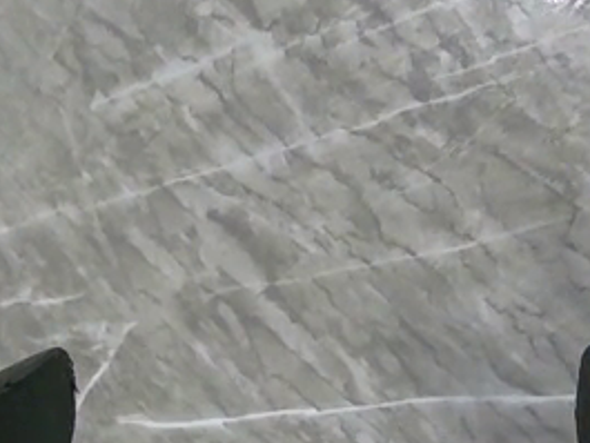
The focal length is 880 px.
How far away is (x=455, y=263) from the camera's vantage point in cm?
20.7

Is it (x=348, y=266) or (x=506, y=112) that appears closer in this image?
(x=506, y=112)

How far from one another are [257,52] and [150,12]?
0.038 meters

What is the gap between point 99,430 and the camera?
33.4cm

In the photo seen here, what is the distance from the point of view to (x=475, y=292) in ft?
0.676

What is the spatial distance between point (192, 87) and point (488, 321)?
0.102 meters

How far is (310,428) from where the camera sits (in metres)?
0.258

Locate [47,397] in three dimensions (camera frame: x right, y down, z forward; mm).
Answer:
(-39, 28, 139)

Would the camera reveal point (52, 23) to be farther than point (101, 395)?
No

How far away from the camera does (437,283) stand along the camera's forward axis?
0.696ft

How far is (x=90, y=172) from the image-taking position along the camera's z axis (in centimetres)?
28.3

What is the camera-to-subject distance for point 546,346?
0.198 m

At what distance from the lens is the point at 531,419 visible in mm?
208

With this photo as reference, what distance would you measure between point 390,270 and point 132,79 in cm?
9.5

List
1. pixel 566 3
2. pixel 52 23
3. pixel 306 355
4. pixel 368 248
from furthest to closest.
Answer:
1. pixel 52 23
2. pixel 306 355
3. pixel 368 248
4. pixel 566 3

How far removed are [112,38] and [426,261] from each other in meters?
0.113

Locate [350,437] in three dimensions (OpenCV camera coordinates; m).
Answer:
(0.016, 0.062, 0.249)

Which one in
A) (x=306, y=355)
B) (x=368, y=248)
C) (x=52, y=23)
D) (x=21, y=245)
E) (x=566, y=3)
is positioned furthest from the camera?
(x=21, y=245)

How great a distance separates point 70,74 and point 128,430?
0.130 metres

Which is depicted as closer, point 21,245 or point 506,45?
point 506,45

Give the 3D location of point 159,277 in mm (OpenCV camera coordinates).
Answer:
(-42, 18, 278)

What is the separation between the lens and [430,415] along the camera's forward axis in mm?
227

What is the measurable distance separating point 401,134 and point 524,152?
31 millimetres
